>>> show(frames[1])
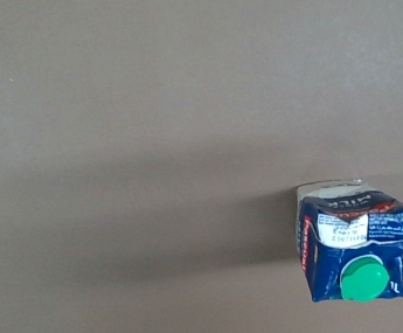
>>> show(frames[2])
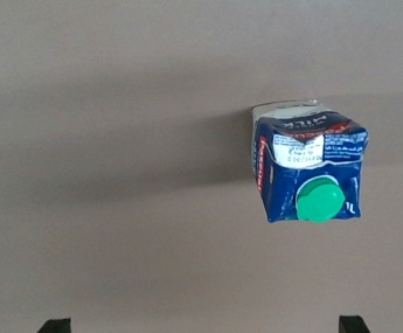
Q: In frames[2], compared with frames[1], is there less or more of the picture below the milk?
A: more
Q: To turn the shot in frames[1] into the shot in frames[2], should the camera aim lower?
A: yes
